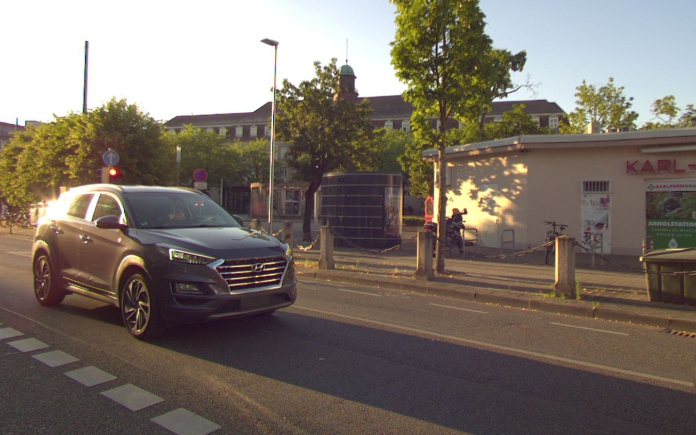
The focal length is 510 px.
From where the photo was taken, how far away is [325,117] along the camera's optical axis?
69.5ft

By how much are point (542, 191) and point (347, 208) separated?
6910 millimetres

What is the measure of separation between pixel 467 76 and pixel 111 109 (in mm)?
23830

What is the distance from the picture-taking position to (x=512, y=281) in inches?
421

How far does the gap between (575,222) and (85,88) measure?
89.6ft

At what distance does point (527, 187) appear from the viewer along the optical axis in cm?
1838

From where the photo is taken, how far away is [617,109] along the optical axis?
102 ft

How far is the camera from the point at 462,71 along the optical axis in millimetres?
10525

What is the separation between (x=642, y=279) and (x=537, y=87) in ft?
55.3

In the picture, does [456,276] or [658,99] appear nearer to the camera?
[456,276]

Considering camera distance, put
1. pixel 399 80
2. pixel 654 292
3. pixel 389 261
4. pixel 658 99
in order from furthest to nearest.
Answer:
1. pixel 658 99
2. pixel 389 261
3. pixel 399 80
4. pixel 654 292

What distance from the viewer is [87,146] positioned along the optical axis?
2752cm

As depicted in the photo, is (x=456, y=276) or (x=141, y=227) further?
(x=456, y=276)

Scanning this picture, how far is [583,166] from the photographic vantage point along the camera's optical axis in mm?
17719

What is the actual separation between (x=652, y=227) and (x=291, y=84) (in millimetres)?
14707

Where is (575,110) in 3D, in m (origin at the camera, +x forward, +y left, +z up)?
(33.68, -14.98, 6.86)

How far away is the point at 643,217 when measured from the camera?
1690 centimetres

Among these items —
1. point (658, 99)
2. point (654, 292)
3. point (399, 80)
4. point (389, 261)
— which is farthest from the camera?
point (658, 99)

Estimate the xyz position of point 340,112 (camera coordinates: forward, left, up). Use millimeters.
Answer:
(20691, 330, 4142)

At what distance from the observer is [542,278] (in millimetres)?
11137

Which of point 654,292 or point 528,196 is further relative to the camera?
point 528,196

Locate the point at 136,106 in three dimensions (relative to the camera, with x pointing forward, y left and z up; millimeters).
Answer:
(29281, 12197, 6213)

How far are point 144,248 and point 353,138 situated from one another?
17.4 meters
